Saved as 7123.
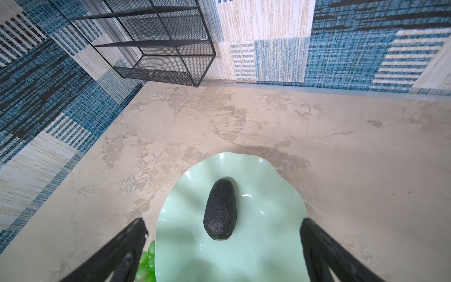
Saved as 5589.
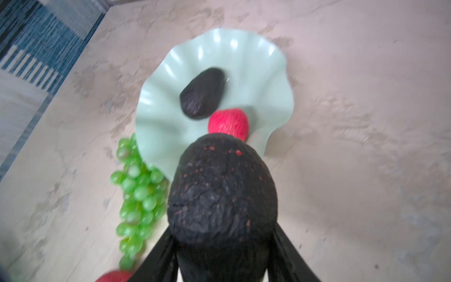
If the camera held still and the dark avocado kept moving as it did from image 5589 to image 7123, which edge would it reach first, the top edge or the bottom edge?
the bottom edge
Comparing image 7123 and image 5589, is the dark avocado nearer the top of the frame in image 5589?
yes
